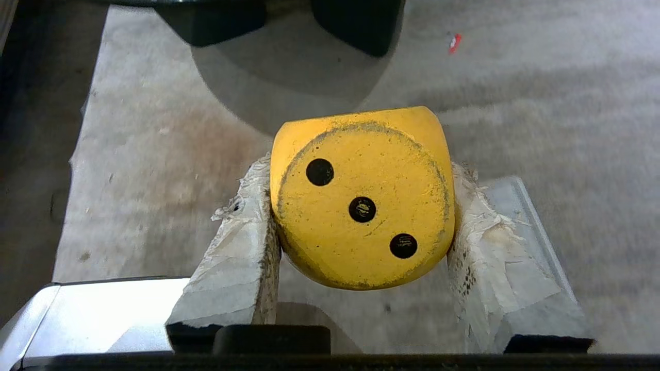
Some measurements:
the point at x=579, y=297-the point at x=558, y=79 closer to camera ... The point at x=579, y=297.
the grey rug at x=154, y=154 / the point at x=524, y=165 distance ... 85.2 cm.
the grey rug at x=154, y=154 distance from lens ... 81.0 cm.
the point at x=609, y=28 camera distance ... 80.0 cm.
